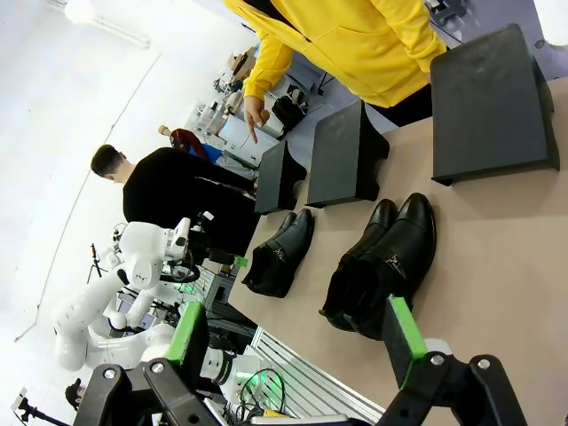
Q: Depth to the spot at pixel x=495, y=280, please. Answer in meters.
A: 0.381 meters
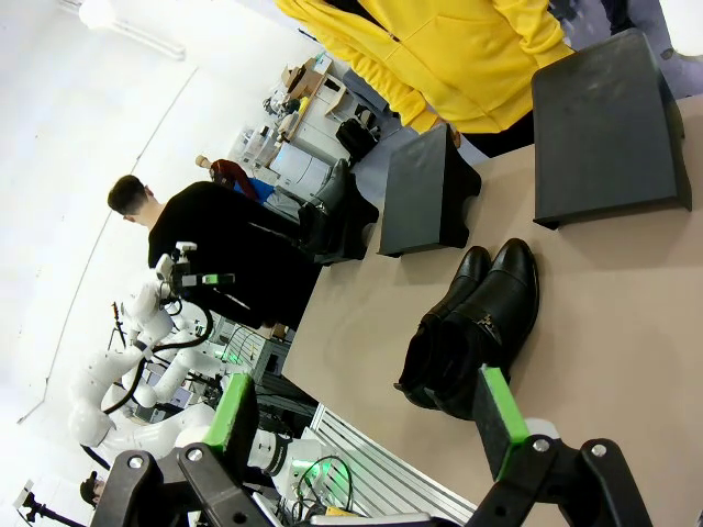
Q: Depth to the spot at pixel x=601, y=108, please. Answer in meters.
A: 0.408 meters
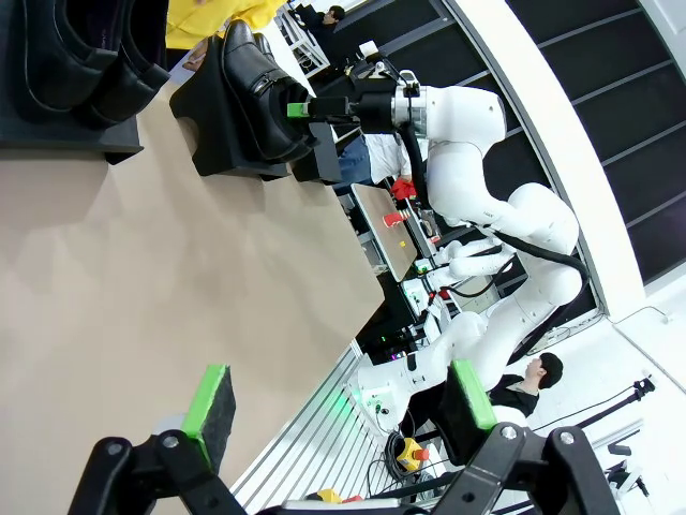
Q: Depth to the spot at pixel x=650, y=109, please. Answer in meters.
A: 3.150 meters
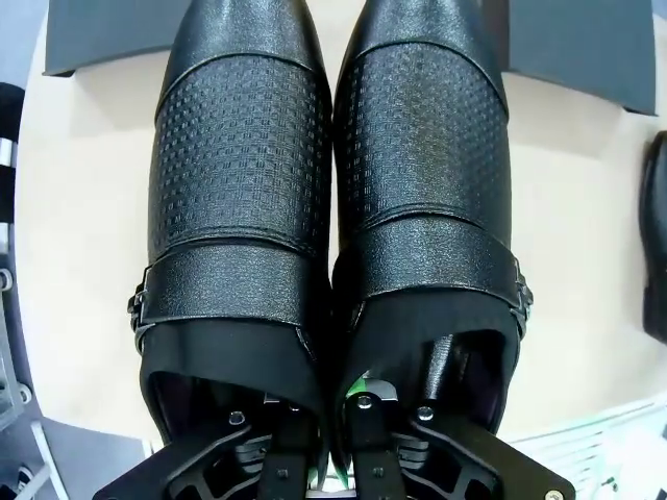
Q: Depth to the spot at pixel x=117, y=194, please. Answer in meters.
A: 0.311 meters
